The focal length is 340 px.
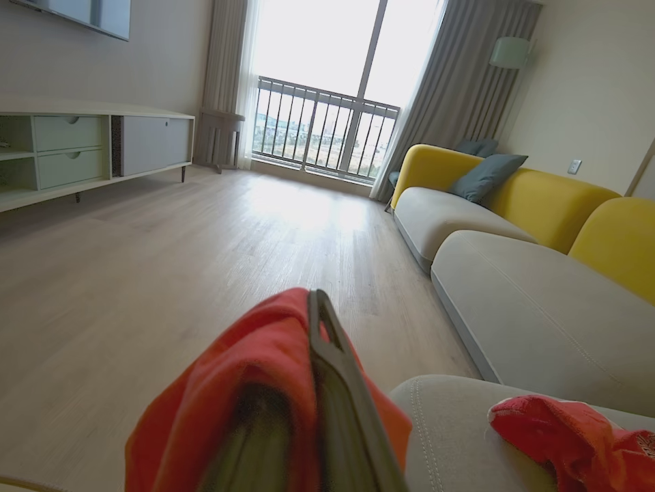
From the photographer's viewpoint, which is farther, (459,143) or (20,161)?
(459,143)

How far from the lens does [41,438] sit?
61.3cm

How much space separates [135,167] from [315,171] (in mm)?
2282

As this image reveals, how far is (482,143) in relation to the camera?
129.23 inches

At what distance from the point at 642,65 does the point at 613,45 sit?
389 millimetres

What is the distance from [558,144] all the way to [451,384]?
105.96 inches

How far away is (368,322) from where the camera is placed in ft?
4.323

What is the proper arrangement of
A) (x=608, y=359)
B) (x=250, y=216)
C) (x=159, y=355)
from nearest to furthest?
(x=608, y=359) → (x=159, y=355) → (x=250, y=216)

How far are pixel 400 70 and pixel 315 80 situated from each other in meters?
0.958

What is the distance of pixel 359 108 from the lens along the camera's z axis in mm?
3912

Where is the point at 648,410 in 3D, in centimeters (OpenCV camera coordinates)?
(57.4, 29.4, 62.1)

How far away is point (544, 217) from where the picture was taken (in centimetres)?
185.2

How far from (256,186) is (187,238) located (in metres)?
1.510

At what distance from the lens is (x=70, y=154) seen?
4.633ft

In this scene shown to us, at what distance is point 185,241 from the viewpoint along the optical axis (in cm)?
163.1

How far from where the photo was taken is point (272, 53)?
147.32 inches

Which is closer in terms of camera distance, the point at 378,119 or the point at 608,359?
the point at 608,359

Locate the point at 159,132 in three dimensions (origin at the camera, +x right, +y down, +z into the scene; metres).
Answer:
(-1.062, -0.721, 2.064)

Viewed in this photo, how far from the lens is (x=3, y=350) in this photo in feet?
2.532

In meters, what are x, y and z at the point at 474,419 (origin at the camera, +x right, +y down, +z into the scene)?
(0.184, 0.218, 0.437)

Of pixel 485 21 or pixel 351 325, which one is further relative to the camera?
pixel 485 21

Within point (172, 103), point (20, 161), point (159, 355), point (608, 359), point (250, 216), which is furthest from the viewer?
point (172, 103)

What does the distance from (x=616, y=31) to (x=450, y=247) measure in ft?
6.737
